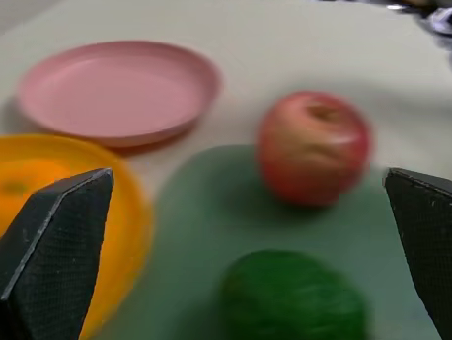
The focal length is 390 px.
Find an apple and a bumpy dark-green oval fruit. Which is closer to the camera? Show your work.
Apple: at (314, 146), depth: about 23.5 cm
Bumpy dark-green oval fruit: at (294, 316), depth: about 15.8 cm
Depths: 15.8 < 23.5
Closer to the camera: bumpy dark-green oval fruit
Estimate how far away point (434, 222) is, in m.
0.079
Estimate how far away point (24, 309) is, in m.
0.059
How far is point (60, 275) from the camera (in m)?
0.071
